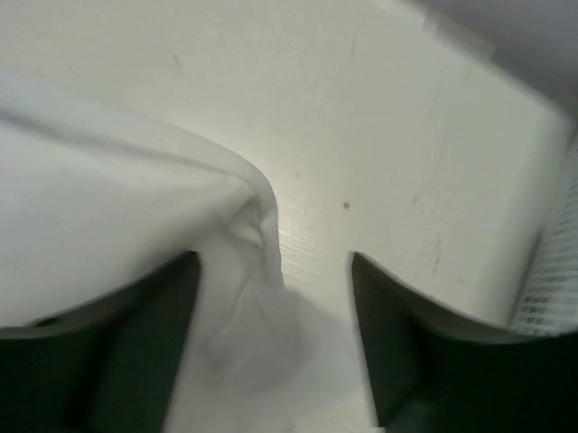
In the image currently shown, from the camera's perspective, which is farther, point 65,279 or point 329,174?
point 329,174

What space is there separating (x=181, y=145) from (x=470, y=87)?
0.304 metres

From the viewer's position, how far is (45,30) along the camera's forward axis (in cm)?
29.7

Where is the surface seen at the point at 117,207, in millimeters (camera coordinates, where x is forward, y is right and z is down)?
(288, -141, -12)

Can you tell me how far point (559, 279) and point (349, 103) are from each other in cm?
25.0

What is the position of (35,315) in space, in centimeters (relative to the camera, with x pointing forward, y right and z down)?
(27.2, -19.7, 7.3)

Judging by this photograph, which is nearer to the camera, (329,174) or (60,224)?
(60,224)

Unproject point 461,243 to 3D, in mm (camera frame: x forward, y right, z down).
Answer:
(359, 175, 22)

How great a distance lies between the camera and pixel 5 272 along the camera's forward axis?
0.270 metres

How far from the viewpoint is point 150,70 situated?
311 mm

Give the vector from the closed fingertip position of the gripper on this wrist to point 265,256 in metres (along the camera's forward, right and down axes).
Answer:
(0.166, -0.014, 0.014)

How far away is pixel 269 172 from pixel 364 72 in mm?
142

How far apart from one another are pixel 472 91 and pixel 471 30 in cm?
7.8

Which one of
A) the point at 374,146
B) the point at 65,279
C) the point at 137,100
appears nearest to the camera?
the point at 65,279

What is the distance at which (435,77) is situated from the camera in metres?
0.367

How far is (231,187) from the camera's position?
0.309 m

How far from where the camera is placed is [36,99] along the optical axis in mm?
291

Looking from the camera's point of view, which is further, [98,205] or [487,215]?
[487,215]

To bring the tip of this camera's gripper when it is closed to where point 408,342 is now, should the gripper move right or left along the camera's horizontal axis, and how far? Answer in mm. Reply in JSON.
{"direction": "right", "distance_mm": 32}

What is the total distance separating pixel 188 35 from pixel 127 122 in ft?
0.321

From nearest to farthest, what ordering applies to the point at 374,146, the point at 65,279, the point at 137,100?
the point at 65,279
the point at 137,100
the point at 374,146

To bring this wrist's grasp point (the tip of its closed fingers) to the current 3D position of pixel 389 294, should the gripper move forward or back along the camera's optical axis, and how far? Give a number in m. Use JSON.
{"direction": "back", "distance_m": 0.052}

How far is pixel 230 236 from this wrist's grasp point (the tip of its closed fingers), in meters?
0.164

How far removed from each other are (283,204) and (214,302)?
10.6 centimetres

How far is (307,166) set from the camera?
1.091 ft

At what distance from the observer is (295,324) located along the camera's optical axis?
0.319m

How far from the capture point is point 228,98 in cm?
32.3
